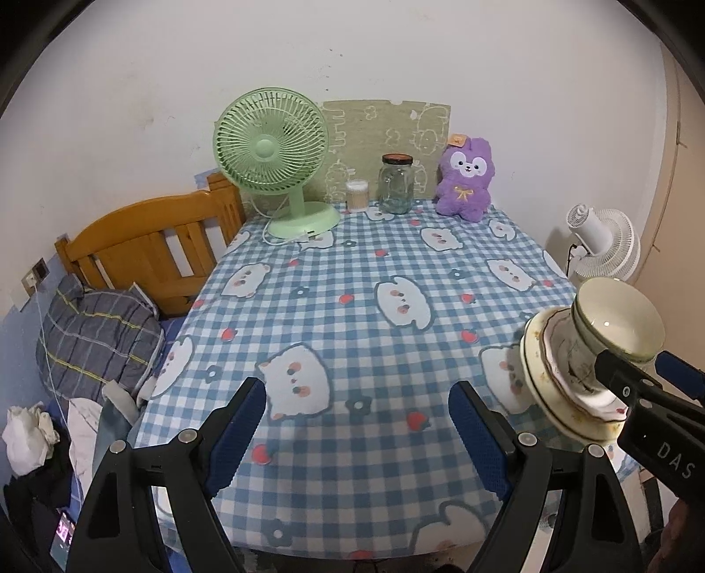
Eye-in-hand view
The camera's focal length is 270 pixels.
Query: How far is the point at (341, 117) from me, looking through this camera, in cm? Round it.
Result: Somewhere near 53 centimetres.
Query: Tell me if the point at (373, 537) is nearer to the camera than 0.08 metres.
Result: No.
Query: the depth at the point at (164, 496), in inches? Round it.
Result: Roughly 7 inches.
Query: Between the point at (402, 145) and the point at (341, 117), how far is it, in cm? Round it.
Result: They're about 17 centimetres apart.
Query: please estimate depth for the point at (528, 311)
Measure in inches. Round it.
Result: It's 14 inches away.
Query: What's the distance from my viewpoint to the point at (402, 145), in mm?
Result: Approximately 586 millimetres.
